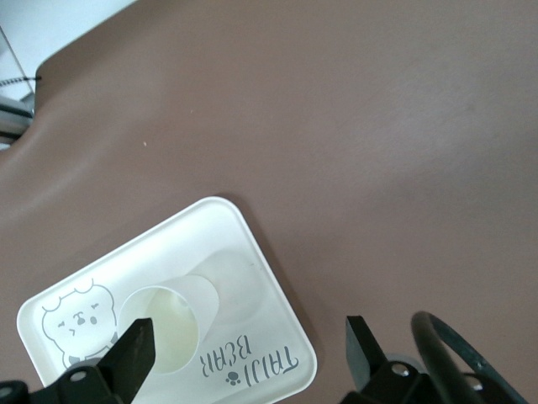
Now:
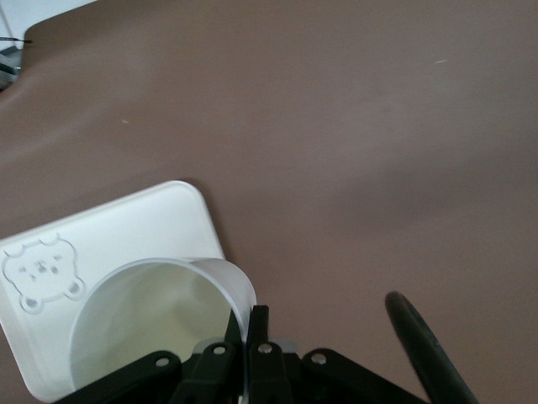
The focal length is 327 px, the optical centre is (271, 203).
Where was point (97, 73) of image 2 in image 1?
[110, 97]
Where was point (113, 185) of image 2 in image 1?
[141, 215]
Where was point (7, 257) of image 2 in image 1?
[45, 311]
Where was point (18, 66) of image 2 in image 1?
[34, 108]
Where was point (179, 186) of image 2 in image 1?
[213, 203]
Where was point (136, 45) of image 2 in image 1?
[145, 57]
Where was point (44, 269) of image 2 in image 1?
[83, 321]
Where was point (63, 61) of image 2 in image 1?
[74, 91]
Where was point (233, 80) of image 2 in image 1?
[255, 72]
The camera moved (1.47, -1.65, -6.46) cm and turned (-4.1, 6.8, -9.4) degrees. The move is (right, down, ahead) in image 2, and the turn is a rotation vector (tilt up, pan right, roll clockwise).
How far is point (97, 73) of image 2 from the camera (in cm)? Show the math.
Same point in image 1: (110, 97)
Lens distortion: small
With the camera's turn undone = (110, 97) rotated by (4.1, -6.8, 9.4) degrees = (77, 31)
Parallax in y = 31 - 73 = -42 px
Pixels from centre = 31 - 203 = -172 px
Depth = (focal length · move down - pixels from centre · move ahead) / parallax = (327 · (-1.65) - (-172) · (-6.46)) / (-42) = (-539.55 - 1111.12) / (-42) = -1650.67 / (-42) = 39.3 cm
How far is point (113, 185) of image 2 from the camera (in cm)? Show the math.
Same point in image 1: (141, 215)
Lens distortion: small
With the camera's turn undone = (141, 215) rotated by (4.1, -6.8, 9.4) degrees = (95, 166)
Parallax in y = 166 - 185 = -19 px
Pixels from centre = 166 - 203 = -37 px
Depth = (focal length · move down - pixels from centre · move ahead) / parallax = (327 · (-1.65) - (-37) · (-6.46)) / (-19) = (-539.55 - 239.02) / (-19) = -778.57 / (-19) = 41.0 cm
